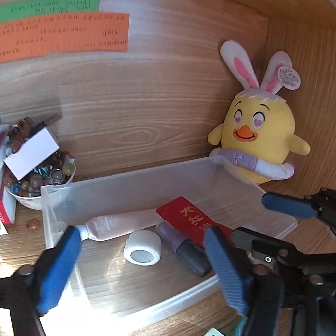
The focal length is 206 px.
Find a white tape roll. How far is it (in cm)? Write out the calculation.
Pixel: (142, 247)
Edge pixels: (125, 243), (161, 252)
Size in pixels = sqrt((161 - 125)**2 + (252 - 243)**2) = 37 px
True size ~ 4.0 cm
Depth = focal length * true size / size in pixels = 206 * 4.0 / 37 = 22.3 cm
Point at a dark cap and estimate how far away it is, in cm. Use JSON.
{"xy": [183, 246], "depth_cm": 22.5}
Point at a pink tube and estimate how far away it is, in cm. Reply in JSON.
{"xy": [124, 223], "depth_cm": 25.8}
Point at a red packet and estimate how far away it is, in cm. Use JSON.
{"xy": [190, 218], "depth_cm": 26.6}
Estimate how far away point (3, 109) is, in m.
0.244
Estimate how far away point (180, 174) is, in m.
0.283
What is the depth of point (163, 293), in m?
0.197
